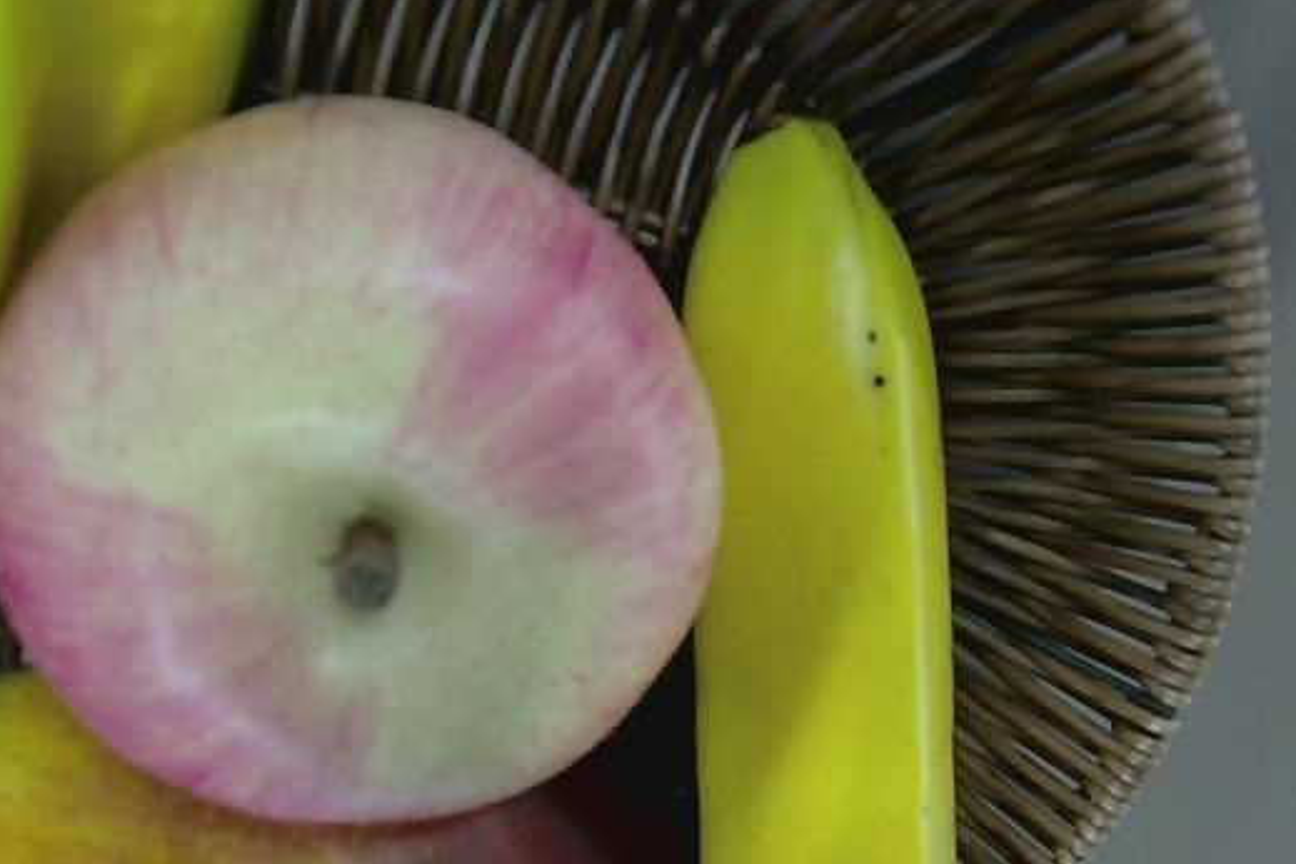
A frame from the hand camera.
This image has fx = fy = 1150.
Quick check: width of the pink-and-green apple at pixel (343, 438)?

It measures about 7.9 cm.

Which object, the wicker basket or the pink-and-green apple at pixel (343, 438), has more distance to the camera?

It's the wicker basket.

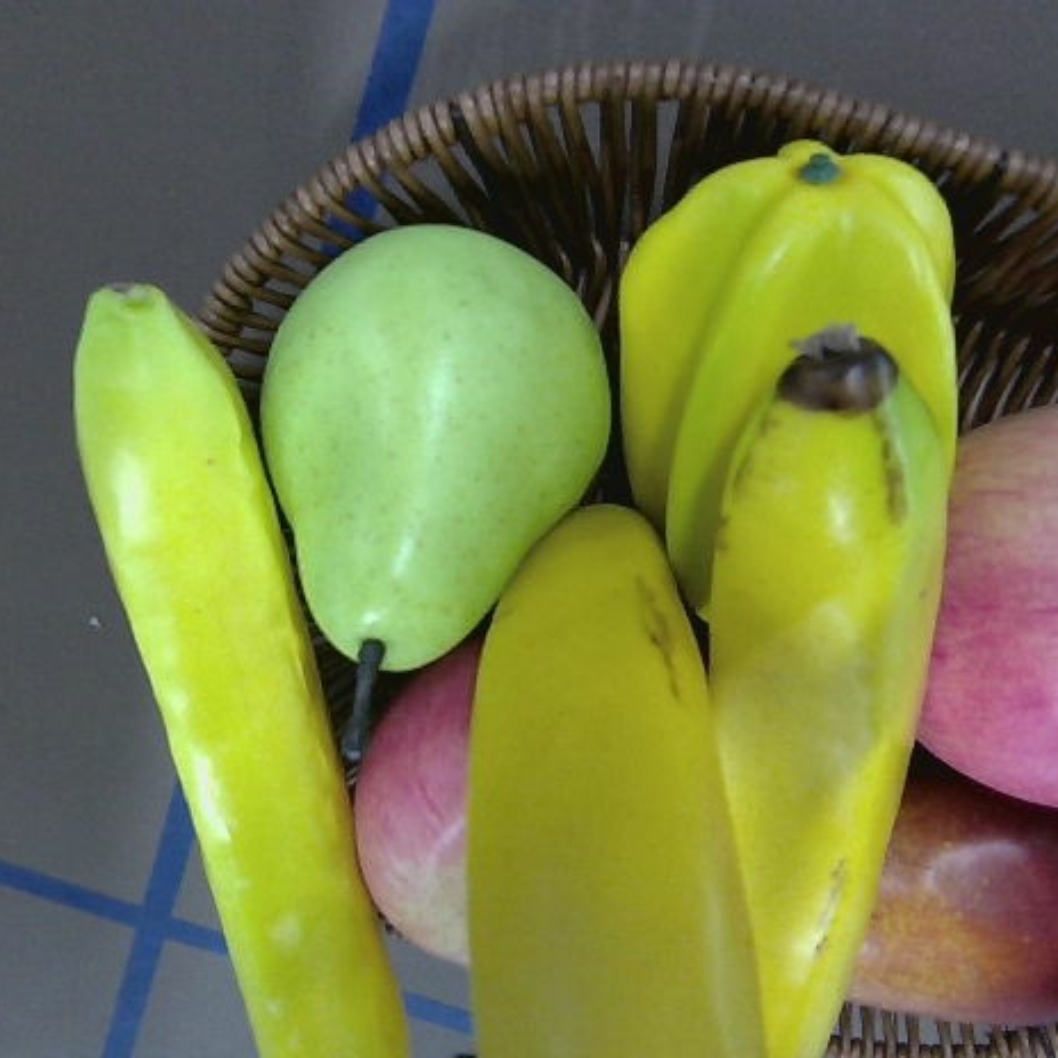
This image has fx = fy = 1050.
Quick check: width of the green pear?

It measures about 6.6 cm.

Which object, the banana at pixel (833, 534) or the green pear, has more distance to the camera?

It's the green pear.

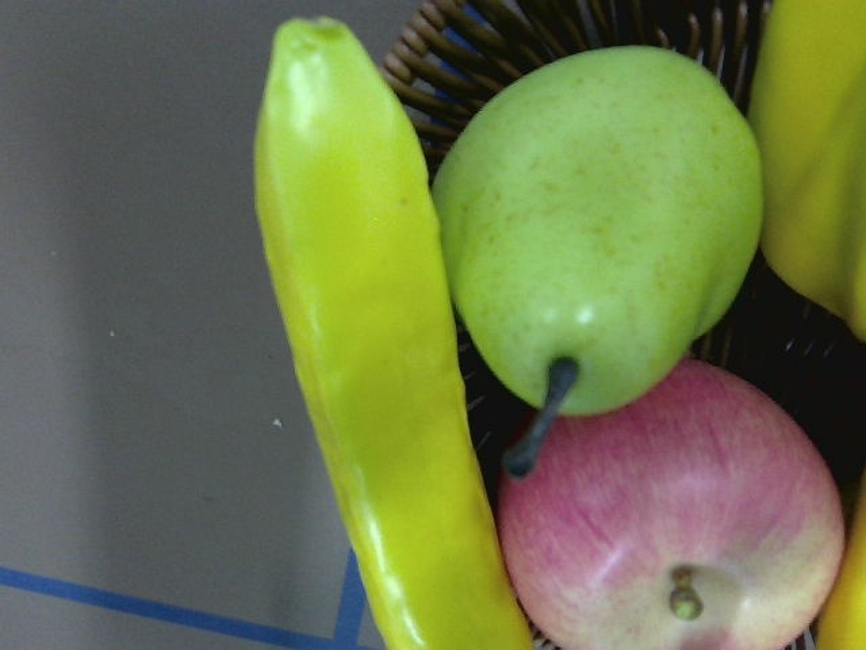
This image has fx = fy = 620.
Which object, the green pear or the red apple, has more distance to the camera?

It's the red apple.

